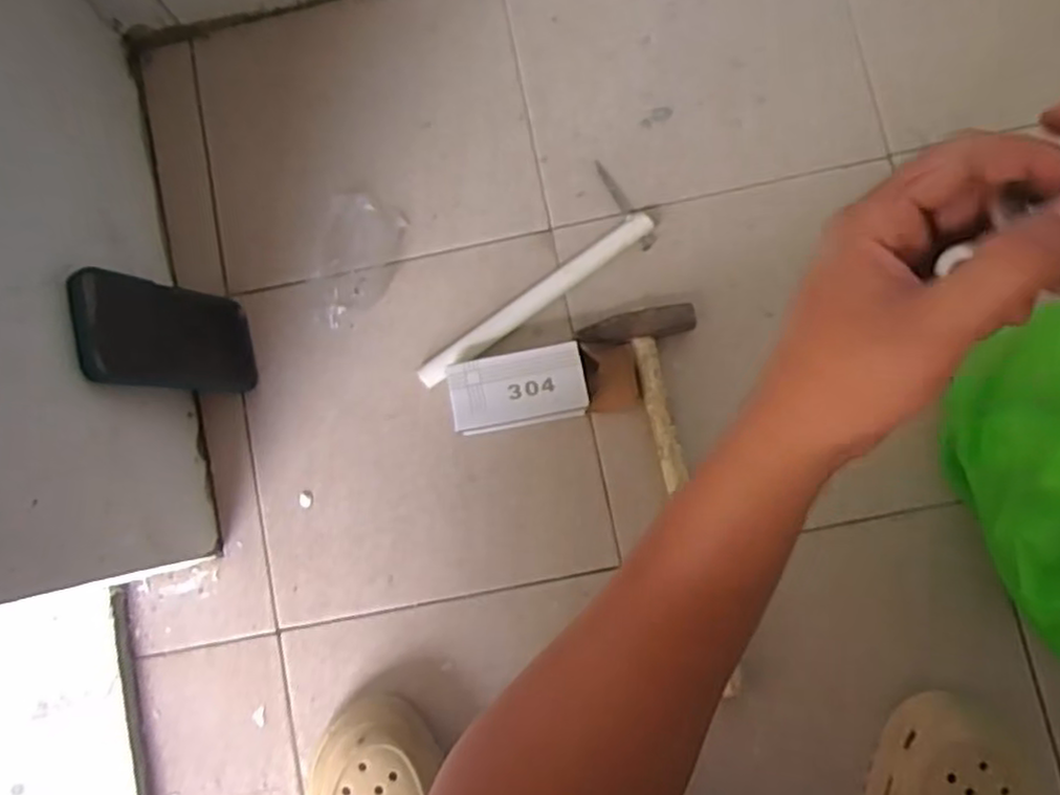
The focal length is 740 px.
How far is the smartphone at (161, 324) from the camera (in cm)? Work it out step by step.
Edges: (71, 324), (252, 343)
Physical size across the view ≈ 14.6 cm
Size in pixels = sqrt((252 - 71)^2 + (343 - 324)^2) = 182 px
Depth = focal length * physical size / size in pixels = 740 * 14.6 / 182 = 59.4 cm
